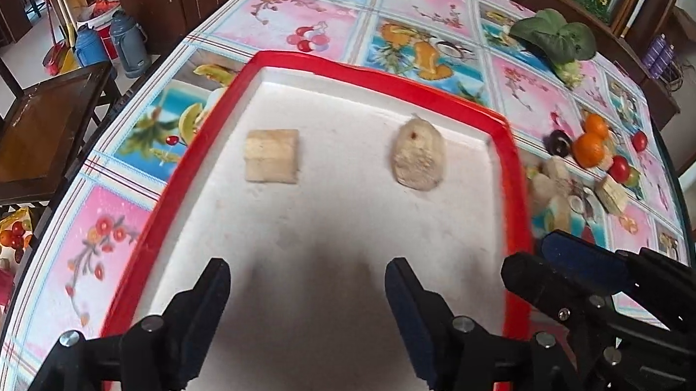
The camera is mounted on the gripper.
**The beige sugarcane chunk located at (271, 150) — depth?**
16.2 centimeters

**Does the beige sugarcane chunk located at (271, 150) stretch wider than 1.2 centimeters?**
yes

